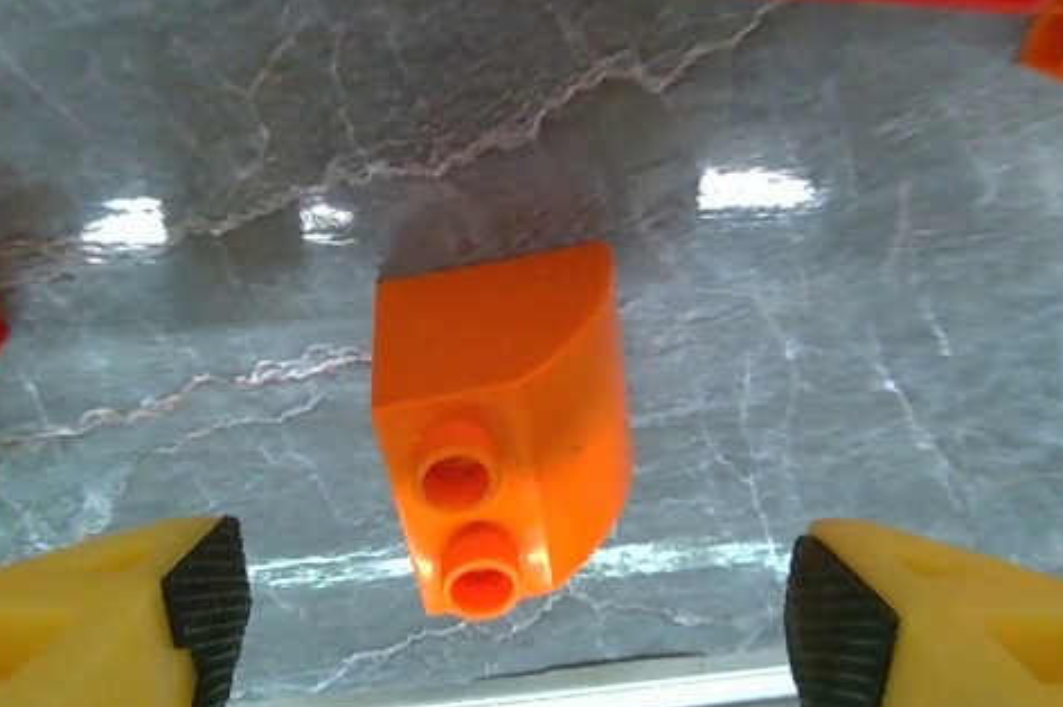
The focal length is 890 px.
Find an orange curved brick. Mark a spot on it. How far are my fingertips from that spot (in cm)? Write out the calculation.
Where the fingertips would meet: at (516, 559), depth ≈ 9.4 cm
Orange curved brick: at (498, 422), depth ≈ 9.5 cm
Ahead = object depth - fingertip depth = 9.5 - 9.4 = 0.1 cm
Right of the fingertips ≈ -0.2 cm
Down from the fingertips ≈ -1.4 cm
Distance = √(ahead² + right² + down²) = √(0.1² + (-0.2)² + (-1.4)²) = 1.4 cm
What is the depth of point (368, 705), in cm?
15.4
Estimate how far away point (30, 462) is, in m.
0.12
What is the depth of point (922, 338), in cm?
13.1
